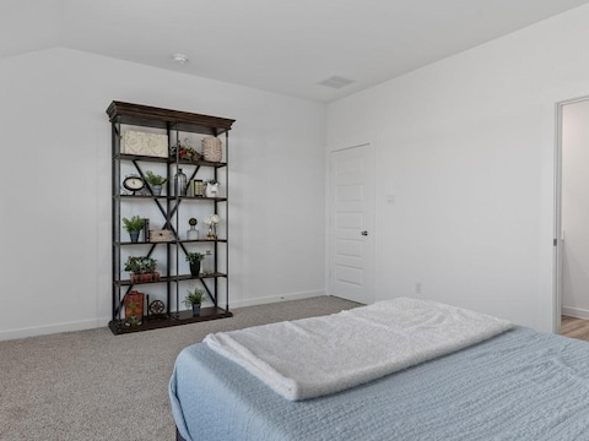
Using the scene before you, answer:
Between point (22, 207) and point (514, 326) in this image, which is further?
point (22, 207)

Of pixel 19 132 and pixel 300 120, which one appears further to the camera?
pixel 300 120

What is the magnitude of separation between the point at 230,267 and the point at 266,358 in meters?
3.45

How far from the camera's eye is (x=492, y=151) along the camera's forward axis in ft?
12.2

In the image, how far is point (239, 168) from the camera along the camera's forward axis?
193 inches

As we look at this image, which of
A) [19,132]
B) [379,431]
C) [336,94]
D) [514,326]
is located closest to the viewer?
[379,431]

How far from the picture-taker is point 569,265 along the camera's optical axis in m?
4.53

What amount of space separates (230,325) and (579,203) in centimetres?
404

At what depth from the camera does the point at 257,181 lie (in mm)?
5018

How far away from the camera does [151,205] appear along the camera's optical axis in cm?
427

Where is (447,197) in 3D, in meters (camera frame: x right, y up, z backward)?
(1.55, 0.23, -4.11)

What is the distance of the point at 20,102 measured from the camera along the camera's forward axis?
368 centimetres

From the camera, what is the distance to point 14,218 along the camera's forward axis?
3661 millimetres

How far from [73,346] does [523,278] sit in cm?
387

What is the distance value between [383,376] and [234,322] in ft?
9.77

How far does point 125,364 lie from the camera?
118 inches

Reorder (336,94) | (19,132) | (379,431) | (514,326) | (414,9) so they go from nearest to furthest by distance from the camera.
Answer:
(379,431) → (514,326) → (414,9) → (19,132) → (336,94)

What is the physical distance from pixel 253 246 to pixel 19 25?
3.07 meters

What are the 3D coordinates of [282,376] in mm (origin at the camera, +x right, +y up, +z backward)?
(-36, -487, -1264)

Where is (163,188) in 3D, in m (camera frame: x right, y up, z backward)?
(-1.39, 0.35, -4.32)

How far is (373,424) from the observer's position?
1073 millimetres

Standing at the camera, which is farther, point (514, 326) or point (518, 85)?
point (518, 85)

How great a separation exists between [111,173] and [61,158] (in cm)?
44
